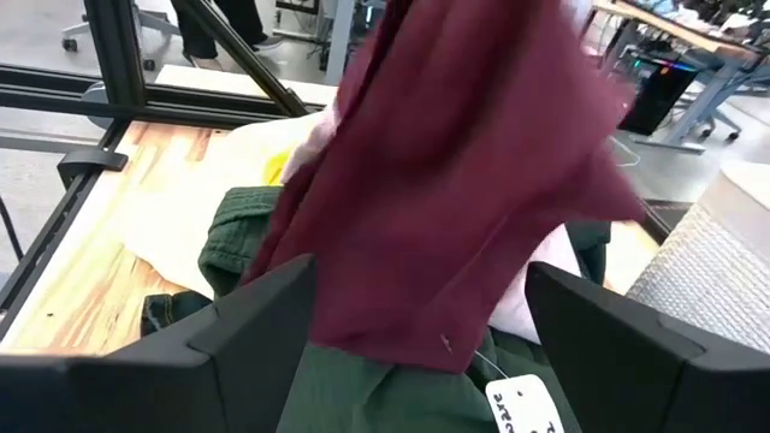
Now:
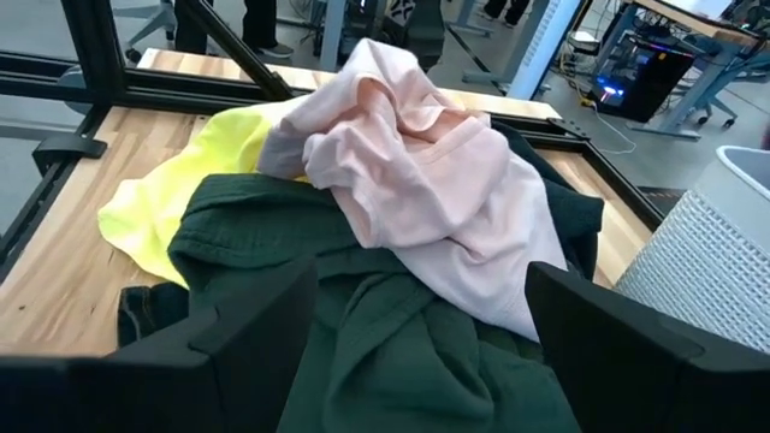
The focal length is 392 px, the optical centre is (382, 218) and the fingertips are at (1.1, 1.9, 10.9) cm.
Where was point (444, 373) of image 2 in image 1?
[465, 380]
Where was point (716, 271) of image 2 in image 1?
[725, 282]
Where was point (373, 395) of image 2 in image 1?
[396, 403]
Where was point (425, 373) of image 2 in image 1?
[447, 380]
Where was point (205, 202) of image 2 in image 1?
[230, 215]
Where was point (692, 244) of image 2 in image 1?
[700, 256]
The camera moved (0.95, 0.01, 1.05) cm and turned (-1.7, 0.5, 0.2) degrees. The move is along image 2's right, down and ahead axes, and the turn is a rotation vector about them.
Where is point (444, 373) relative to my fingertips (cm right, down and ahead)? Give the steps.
Same point in image 1: (465, 380)
Lens distortion: small
Without the rotation = (465, 380) rotated by (1.7, -0.5, -0.2) degrees = (461, 366)
Shift in x = 461 - 444 = 17 px
Pixels from centre = 461 - 382 = 79 px
Depth = (focal length * move right - pixels from centre * move ahead) / shift = (392 * 0.95 - 79 * 1.05) / 17 = (372.4 - 82.95) / 17 = 289.45 / 17 = 17.0 cm
Right of the camera = (x - centre x) * depth / focal length = (444 - 382) * 17.0 / 392 = 2.7 cm
Down from the camera = (y - centre y) * depth / focal length = (373 - 218) * 17.0 / 392 = 6.7 cm
Offset = (right, down, depth) - fingertips = (2.7, 6.7, 17.0) - (1.1, 1.9, 10.9) = (1.6, 4.8, 6.1) cm
Would the fingertips close on that exact spot? no
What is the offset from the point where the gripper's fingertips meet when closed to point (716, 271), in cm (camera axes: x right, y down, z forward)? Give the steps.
Same point in image 1: (725, 282)
Lens distortion: small
Without the rotation = (725, 282) rotated by (1.7, -0.5, -0.2) degrees = (718, 269)
Shift in x = 718 - 716 = 2 px, too small to triangulate
Depth by eye ≈ 22.6 cm
Right of the camera ≈ 19.5 cm
Down from the camera ≈ 3.1 cm
Offset = (right, down, depth) - fingertips = (19.5, 3.1, 22.6) - (1.1, 1.9, 10.9) = (18.4, 1.2, 11.7) cm
Would the fingertips close on that exact spot? no
